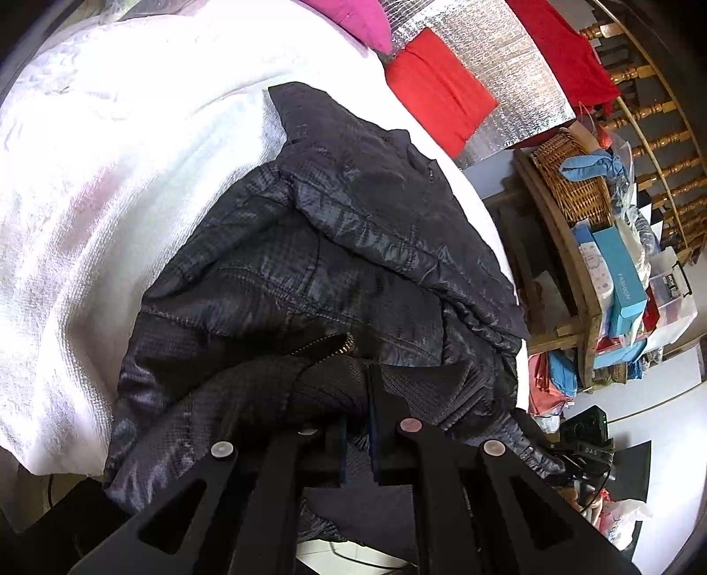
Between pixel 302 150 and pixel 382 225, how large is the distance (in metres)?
0.08

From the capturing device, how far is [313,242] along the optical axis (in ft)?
0.57

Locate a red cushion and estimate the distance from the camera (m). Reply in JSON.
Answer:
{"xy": [437, 84], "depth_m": 0.614}

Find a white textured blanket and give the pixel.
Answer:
[78, 265]

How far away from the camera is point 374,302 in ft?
0.66

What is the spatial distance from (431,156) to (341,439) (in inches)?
24.52

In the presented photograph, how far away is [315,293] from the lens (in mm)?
166

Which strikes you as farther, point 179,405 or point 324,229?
point 324,229

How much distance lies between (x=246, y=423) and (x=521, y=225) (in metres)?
1.35

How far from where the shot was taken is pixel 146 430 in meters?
0.08

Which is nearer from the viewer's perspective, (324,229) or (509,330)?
(324,229)

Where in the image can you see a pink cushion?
(354, 17)

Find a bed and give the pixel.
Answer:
[111, 185]

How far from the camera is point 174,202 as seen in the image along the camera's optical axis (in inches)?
4.96

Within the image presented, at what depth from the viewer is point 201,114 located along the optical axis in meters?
0.15

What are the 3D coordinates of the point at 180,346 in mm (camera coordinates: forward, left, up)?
(105, 79, -19)

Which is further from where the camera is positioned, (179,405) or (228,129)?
(228,129)

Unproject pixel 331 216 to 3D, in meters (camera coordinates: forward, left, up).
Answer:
(0.170, 0.013, 0.057)

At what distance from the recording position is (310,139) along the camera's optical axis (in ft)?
0.59

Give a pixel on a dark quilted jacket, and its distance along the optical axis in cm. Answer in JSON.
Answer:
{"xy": [336, 247], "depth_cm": 18.7}

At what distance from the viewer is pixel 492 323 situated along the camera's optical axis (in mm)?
306

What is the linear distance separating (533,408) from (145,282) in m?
1.44
